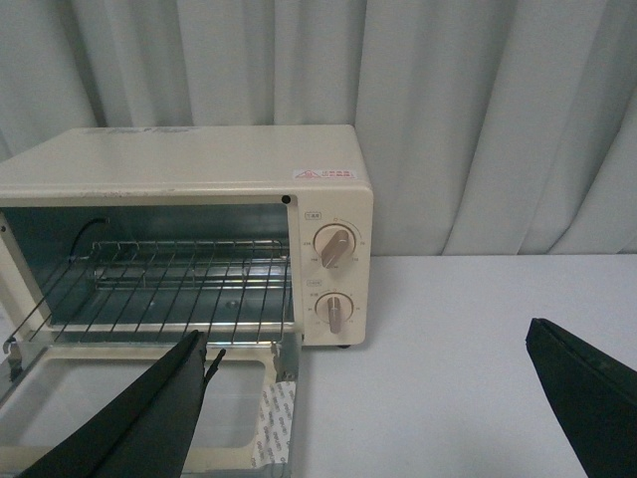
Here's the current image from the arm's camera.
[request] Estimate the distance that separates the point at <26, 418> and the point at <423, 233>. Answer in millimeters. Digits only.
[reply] 513
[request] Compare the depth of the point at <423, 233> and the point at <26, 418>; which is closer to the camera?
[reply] point at <26, 418>
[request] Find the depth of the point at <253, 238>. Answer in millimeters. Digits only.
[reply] 534
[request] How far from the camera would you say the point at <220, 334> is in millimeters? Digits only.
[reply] 400
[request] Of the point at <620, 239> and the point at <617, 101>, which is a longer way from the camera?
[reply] point at <620, 239>
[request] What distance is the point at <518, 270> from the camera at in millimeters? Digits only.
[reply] 579
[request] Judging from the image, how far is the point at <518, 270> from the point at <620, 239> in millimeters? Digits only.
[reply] 170
